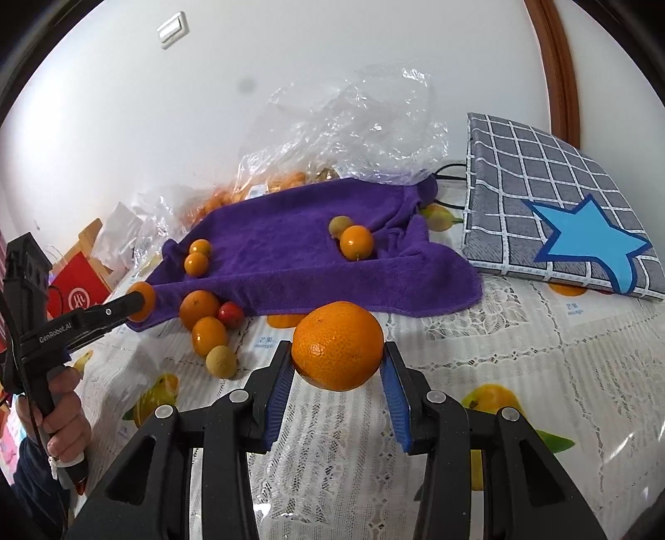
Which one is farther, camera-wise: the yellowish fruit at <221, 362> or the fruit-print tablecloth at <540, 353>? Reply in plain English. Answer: From the camera's viewpoint, the farther of the yellowish fruit at <221, 362> and the fruit-print tablecloth at <540, 353> is the yellowish fruit.
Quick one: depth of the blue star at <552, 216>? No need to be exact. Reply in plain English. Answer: In this image, the depth of the blue star at <552, 216> is roughly 187 millimeters.
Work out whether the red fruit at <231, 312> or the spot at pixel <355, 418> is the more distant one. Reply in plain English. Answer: For the red fruit at <231, 312> versus the spot at pixel <355, 418>, the deeper object is the red fruit at <231, 312>.
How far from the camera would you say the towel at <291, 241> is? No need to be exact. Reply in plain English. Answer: From the viewpoint of this photo, the towel at <291, 241> is 302 millimeters away.
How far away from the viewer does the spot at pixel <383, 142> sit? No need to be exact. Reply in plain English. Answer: The spot at pixel <383, 142> sits 324 millimeters from the camera.
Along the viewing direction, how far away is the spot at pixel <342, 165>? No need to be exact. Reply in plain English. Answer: The photo places the spot at pixel <342, 165> at a depth of 353 millimeters.
